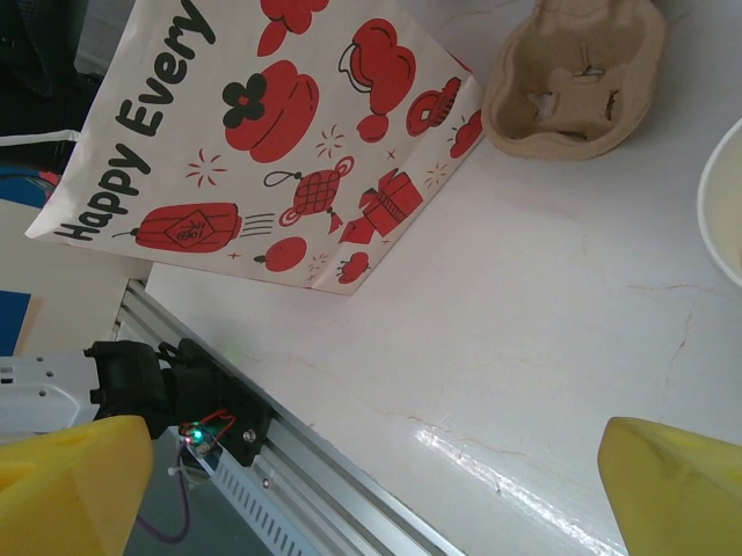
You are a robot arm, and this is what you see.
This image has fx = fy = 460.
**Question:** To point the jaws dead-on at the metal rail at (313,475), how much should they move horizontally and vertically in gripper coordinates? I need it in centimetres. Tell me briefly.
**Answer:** Move 5.5 cm left and 28.6 cm down.

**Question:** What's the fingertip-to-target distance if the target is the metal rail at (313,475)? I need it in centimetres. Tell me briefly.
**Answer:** Approximately 37.0 cm.

